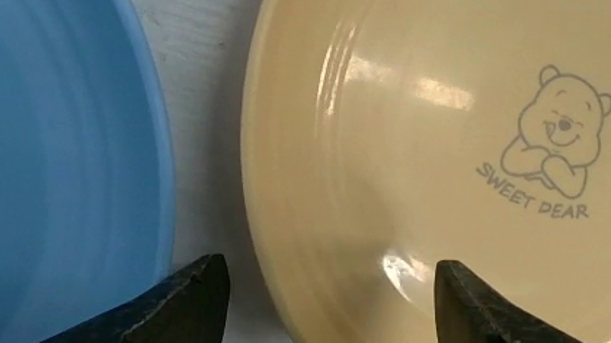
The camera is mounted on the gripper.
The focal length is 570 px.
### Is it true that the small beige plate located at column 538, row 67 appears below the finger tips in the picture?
no

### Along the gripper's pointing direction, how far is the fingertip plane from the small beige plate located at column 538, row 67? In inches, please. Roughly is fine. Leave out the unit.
2

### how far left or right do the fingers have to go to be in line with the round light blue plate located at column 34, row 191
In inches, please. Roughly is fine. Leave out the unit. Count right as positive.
-3

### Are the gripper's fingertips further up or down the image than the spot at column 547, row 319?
up

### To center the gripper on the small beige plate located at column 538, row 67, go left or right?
right

